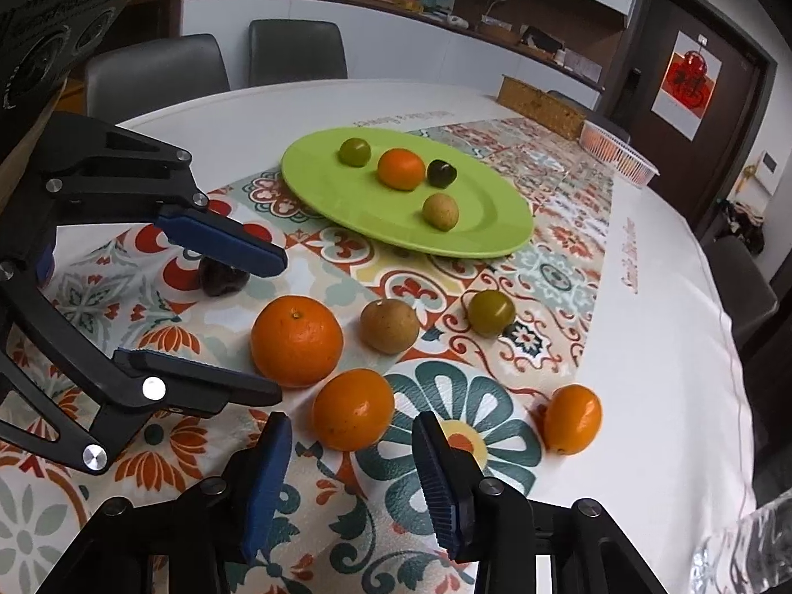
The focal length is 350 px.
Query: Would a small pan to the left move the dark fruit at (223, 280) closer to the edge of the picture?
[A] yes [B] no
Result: B
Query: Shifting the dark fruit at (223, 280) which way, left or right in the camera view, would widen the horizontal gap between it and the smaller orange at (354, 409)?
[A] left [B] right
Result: A
